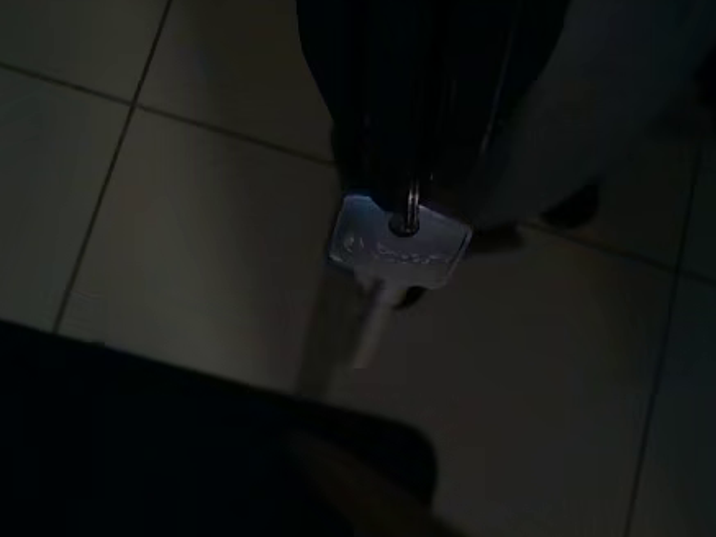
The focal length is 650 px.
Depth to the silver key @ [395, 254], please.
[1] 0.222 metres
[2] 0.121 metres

[2] 0.121 metres

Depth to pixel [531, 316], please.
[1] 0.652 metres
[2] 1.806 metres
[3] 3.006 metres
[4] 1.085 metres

[1] 0.652 metres

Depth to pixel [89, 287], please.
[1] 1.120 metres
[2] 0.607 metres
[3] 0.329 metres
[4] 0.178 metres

[2] 0.607 metres

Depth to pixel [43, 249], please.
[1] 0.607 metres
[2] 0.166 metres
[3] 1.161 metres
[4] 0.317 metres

[1] 0.607 metres

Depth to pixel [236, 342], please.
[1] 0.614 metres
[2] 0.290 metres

[1] 0.614 metres

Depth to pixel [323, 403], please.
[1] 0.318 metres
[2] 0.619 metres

[2] 0.619 metres

